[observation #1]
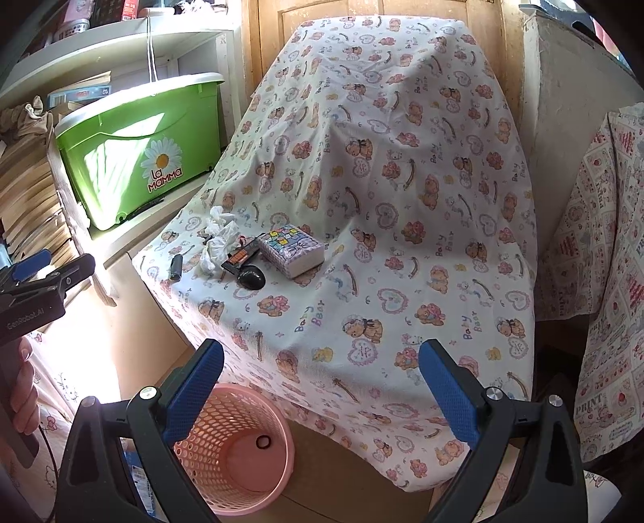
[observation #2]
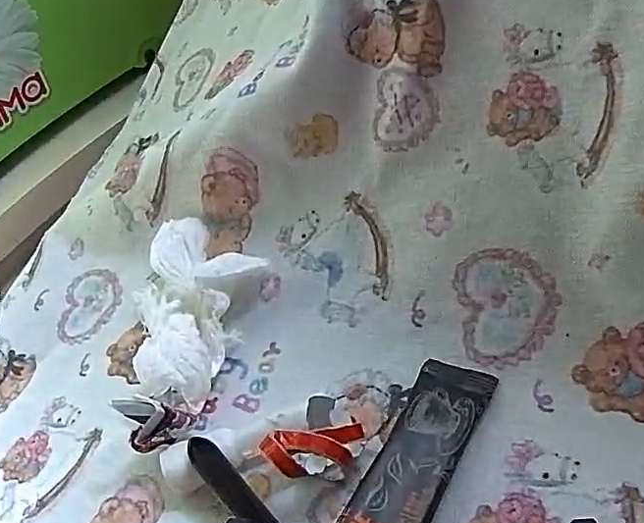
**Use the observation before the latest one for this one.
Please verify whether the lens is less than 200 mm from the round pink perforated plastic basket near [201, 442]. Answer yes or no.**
No.

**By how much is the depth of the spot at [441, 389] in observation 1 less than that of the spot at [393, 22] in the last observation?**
110 mm.

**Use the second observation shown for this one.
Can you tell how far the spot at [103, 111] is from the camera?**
Roughly 415 mm.

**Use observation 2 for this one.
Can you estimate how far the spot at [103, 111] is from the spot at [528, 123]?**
Roughly 334 mm.

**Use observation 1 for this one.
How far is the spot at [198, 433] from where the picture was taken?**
Roughly 386 mm.

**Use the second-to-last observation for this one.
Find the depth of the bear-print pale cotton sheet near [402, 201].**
Roughly 305 mm.

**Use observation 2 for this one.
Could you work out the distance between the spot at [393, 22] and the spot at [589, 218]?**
Roughly 92 mm.

